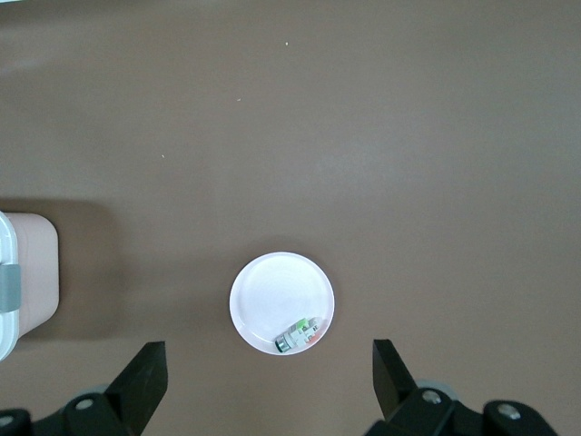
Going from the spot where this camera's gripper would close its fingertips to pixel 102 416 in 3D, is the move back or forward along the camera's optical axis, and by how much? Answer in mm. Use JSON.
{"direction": "back", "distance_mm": 66}

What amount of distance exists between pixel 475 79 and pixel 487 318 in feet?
1.406

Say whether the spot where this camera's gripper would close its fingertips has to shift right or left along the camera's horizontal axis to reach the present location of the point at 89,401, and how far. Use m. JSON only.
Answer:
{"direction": "left", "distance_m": 0.051}

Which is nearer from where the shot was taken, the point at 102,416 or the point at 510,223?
the point at 102,416

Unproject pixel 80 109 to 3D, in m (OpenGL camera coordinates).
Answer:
(-0.377, 0.195, -0.618)

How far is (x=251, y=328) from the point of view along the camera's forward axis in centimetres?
63.3

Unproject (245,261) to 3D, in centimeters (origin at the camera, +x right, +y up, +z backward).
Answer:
(-8.4, -7.5, -63.1)

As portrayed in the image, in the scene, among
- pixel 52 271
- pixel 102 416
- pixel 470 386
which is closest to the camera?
pixel 102 416

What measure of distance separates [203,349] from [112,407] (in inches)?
22.34

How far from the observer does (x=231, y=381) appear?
2.102ft

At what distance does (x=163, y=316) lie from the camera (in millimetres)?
635

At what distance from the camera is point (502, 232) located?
0.627 m

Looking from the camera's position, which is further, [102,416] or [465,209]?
[465,209]

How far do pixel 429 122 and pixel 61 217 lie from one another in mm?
680

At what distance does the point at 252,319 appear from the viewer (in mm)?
633

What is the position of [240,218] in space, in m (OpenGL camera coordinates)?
(-0.094, 0.002, -0.628)

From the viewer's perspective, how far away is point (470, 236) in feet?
2.059

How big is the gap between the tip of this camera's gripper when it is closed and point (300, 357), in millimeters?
513

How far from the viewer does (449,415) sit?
9.7 cm

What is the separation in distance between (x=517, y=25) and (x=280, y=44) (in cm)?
41.6

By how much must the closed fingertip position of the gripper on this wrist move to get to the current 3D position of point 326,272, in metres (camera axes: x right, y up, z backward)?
(0.071, -0.036, -0.468)

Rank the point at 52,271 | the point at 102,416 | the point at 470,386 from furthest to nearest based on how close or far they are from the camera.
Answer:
1. the point at 470,386
2. the point at 52,271
3. the point at 102,416

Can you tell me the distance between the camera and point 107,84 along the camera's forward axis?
0.616 m

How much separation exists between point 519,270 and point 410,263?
7.84 inches

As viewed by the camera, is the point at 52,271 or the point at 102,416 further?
the point at 52,271

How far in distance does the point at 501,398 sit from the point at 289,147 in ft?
1.974

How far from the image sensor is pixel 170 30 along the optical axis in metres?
0.611
